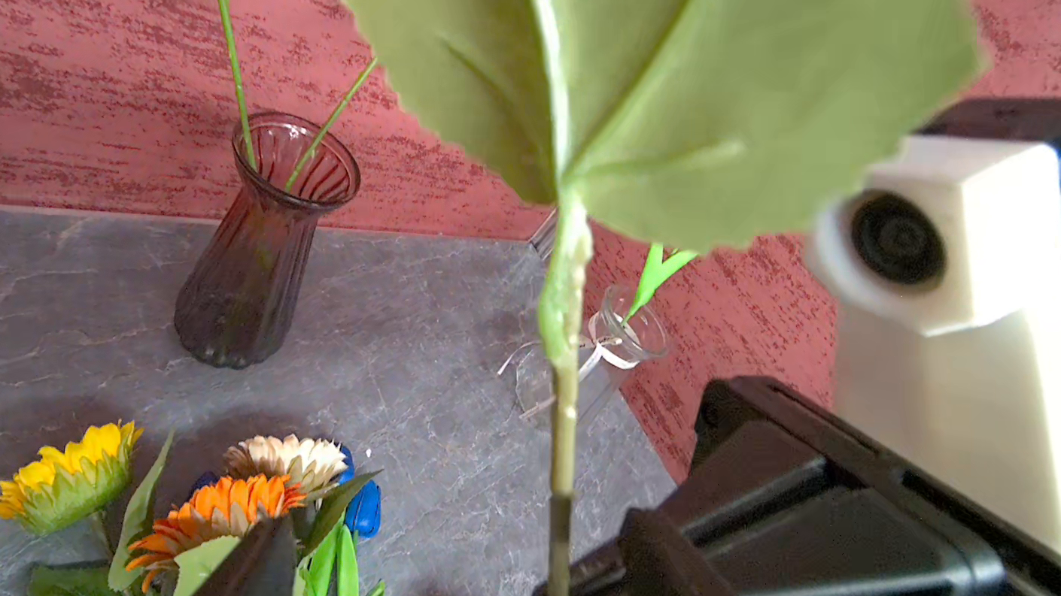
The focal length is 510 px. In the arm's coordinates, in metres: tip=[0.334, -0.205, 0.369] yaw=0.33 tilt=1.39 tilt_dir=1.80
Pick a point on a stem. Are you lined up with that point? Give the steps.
Stem: at (296, 170)
Spot straight below the gripper: below the image
Error right in the image ≈ -0.056 m
Error up in the image ≈ 0.300 m
Image right, in the arm's axes = (cos(yaw), sin(yaw)) = (cos(0.33), sin(0.33)) = (0.946, 0.324)
Image up, in the arm's axes = (-sin(yaw), cos(yaw)) = (-0.324, 0.946)
Move = error right * image right + error up * image up = -0.056 * (0.946, 0.324) + 0.300 * (-0.324, 0.946) = (-0.150, 0.266) m
Target = tip + move = (0.334, -0.205) + (-0.150, 0.266) = (0.184, 0.061) m
Length of the move = sqrt((-0.150)^2 + 0.266^2) = 0.305 m
Lined up (within 0.02 m)? 0.305 >= 0.02, so no
